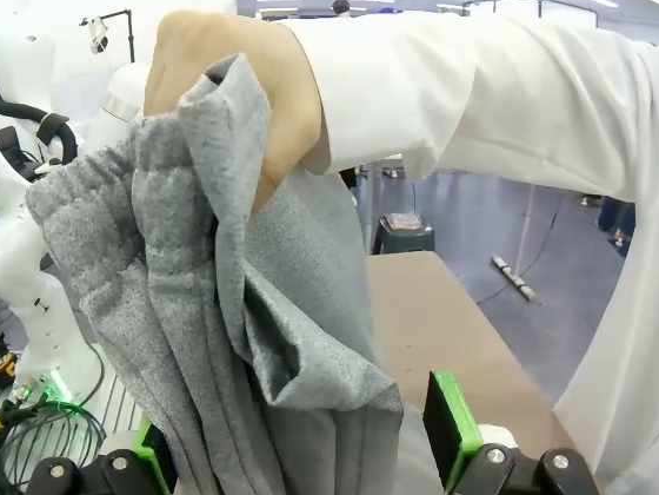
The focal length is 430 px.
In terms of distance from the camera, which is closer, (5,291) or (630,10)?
(5,291)

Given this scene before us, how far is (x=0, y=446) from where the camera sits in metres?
0.56

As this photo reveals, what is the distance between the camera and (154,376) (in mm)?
96

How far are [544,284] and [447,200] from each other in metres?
1.40

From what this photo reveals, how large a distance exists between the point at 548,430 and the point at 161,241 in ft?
1.97

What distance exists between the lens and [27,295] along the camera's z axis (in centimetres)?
59.0

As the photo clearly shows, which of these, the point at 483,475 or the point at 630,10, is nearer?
the point at 483,475

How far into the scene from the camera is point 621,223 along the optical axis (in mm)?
2862

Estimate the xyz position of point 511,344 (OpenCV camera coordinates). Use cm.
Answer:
(90.2, 47.2, 194.3)

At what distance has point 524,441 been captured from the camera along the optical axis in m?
0.50

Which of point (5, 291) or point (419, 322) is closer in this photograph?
point (5, 291)

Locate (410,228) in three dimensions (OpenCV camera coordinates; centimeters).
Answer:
(41.3, -10.0, 215.9)

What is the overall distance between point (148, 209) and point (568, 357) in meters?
2.19

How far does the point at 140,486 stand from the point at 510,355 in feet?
2.23

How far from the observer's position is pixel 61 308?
0.67 meters

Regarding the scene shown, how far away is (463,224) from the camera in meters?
3.17

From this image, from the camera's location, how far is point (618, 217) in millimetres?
2885

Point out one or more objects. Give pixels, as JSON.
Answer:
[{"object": "cloth", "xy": [280, 358]}]
